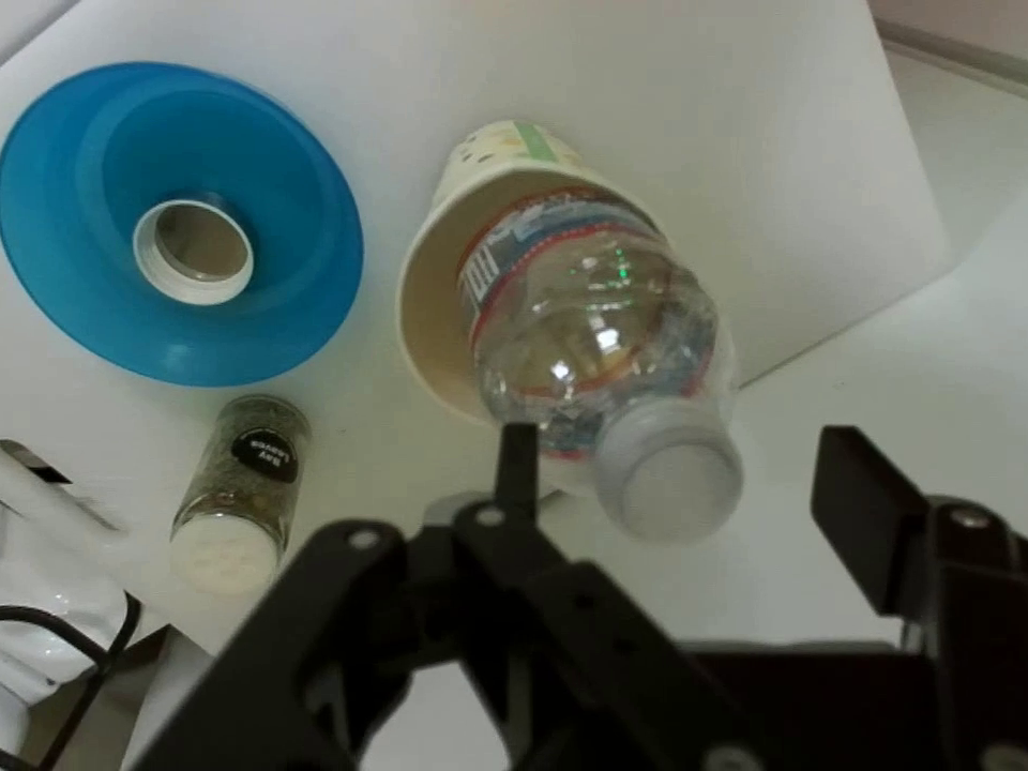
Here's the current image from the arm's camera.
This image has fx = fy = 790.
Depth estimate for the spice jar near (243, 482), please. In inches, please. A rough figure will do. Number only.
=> 12
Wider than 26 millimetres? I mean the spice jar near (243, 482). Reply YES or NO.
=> YES
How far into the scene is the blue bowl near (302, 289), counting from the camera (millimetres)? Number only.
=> 322
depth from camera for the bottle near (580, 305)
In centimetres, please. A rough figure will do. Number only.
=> 18
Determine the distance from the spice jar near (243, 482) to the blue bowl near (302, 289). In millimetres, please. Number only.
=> 81
